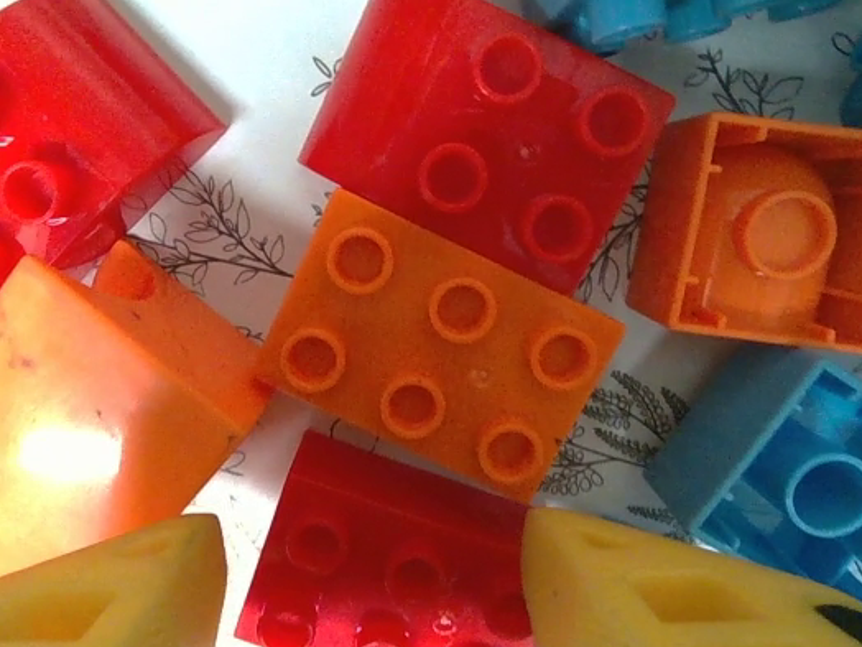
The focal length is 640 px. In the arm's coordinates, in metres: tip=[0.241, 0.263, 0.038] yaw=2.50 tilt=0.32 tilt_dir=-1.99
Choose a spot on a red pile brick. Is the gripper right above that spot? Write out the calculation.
Red pile brick: at (387, 585)
Going straight down, the gripper lands at: (377, 516)
Error right in the image ≈ 0.001 m
Error up in the image ≈ -0.012 m
Image right, in the arm's axes = (cos(yaw), sin(yaw)) = (cos(2.50), sin(2.50)) = (-0.801, 0.598)
Image up, in the arm's axes = (-sin(yaw), cos(yaw)) = (-0.598, -0.801)
Move = error right · image right + error up · image up = 0.001 · (-0.801, 0.598) + (-0.012) · (-0.598, -0.801) = (0.006, 0.010) m
Target = tip + move = (0.241, 0.263) + (0.006, 0.010) = (0.247, 0.273) m
Length of the move = √(0.006² + 0.010²) = 0.012 m
Lined up (within 0.02 m)? 0.012 < 0.02, so yes
